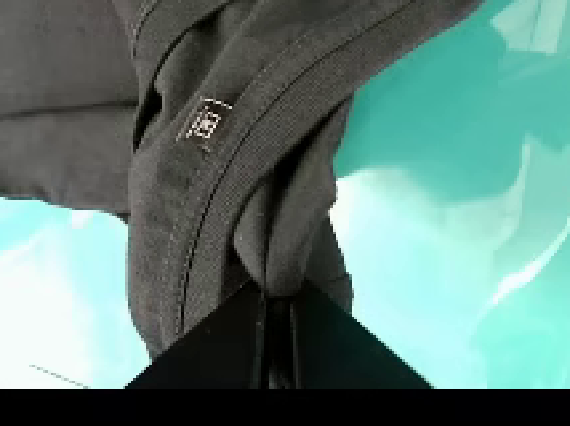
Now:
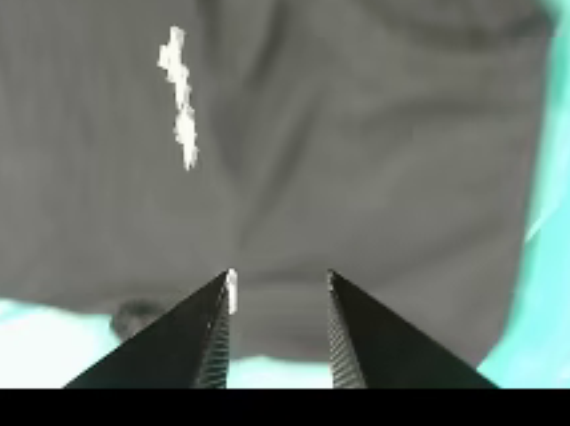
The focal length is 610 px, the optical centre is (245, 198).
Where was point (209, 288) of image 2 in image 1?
on the gripper
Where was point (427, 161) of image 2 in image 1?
out of view
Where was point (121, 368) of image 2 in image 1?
on the gripper
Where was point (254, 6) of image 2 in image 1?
out of view
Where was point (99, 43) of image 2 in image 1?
out of view
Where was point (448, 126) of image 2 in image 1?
out of view
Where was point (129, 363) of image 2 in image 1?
on the gripper
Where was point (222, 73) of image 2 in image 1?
out of view
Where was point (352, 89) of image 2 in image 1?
out of view
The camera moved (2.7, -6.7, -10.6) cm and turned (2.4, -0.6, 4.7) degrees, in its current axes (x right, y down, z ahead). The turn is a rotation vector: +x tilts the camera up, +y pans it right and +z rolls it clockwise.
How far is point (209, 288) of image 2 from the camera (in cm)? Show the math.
Match in image 1: it moves with the camera, so can't triangulate
Estimated depth ≈ 15.4 cm
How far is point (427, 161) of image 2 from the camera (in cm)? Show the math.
Match in image 1: out of view, so can't triangulate
Estimated depth ≈ 32.5 cm
